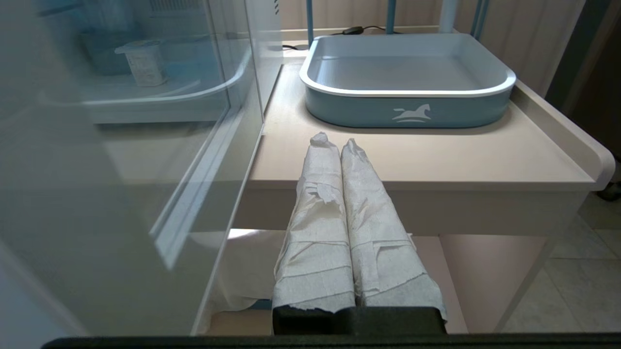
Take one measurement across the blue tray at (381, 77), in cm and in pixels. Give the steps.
Real size ≈ 34.2 cm
Endpoints: (300, 77), (515, 77)
Apparent size = 515 − 300 = 215 px
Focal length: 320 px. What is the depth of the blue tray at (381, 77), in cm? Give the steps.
Depth = focal length × real size ÷ apparent size = 320 × 34.2 ÷ 215 = 50.9 cm
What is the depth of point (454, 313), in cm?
76.7
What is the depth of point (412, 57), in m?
0.74
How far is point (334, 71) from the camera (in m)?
0.70
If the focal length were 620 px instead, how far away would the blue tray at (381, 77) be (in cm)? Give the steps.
Depth = focal length × real size ÷ apparent size = 620 × 34.2 ÷ 215 = 98.6 cm
